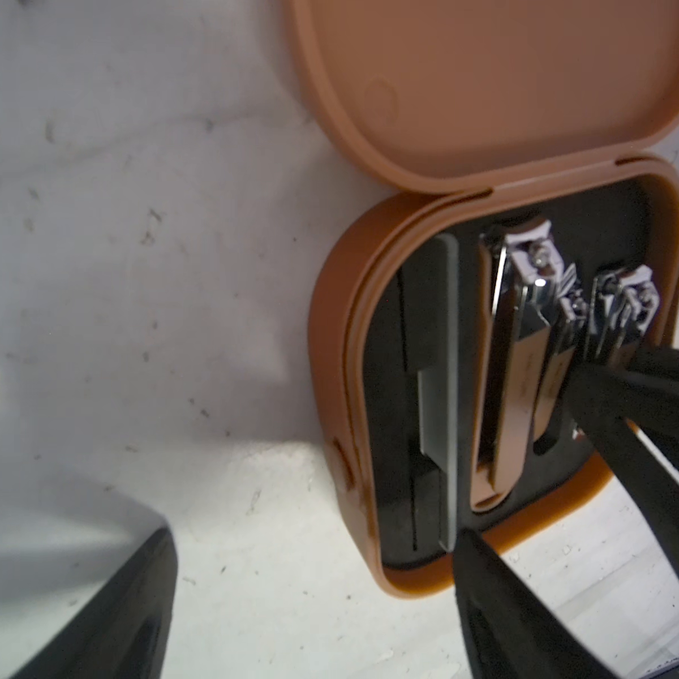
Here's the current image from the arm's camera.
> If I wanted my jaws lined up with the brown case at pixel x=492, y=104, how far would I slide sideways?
Right: 3.6 centimetres
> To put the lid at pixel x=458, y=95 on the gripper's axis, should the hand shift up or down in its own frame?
Up
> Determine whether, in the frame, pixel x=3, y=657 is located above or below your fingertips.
Below
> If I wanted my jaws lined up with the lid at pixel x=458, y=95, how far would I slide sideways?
Right: 2.7 centimetres
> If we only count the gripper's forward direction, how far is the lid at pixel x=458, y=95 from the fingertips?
2.5 centimetres
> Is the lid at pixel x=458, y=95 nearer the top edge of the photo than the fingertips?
Yes
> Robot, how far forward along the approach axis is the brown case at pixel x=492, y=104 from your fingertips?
2.8 centimetres
